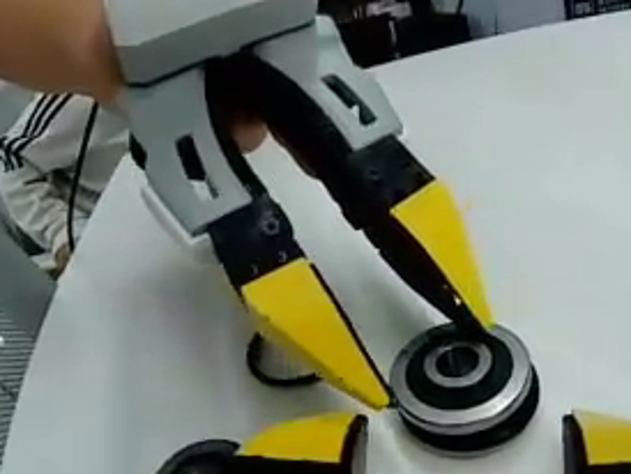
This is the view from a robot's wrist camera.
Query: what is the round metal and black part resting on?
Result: it's resting on a white table.
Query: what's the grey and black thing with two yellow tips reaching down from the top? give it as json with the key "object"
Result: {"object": "gripper"}
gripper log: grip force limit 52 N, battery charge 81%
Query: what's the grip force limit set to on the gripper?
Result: the grip force limit is set to 52 N.
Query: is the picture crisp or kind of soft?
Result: it's kind of soft and a bit blurry, without much fine detail.
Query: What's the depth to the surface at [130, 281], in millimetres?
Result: 285 millimetres.
